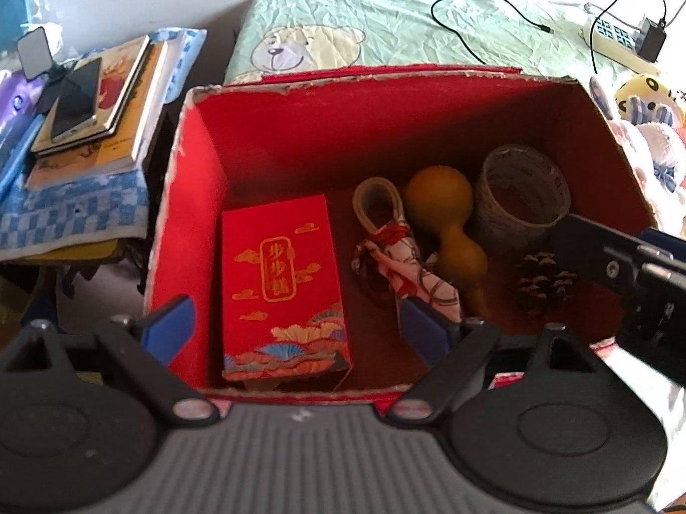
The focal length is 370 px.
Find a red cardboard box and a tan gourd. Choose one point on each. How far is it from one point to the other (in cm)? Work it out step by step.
Red cardboard box: at (282, 307), depth ≈ 23.8 cm
Tan gourd: at (438, 196), depth ≈ 26.1 cm
Offset in the image plane ≈ 13.4 cm
Depth offset = 26.1 − 23.8 = 2.3 cm
Distance = √(offset in the image plane² + depth offset²) = √(13.4² + 2.3²) = 13.6 cm
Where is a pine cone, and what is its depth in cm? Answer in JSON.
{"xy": [544, 284], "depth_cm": 22.2}
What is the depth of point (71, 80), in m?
0.464
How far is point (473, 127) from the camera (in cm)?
26.8
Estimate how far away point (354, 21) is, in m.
0.498
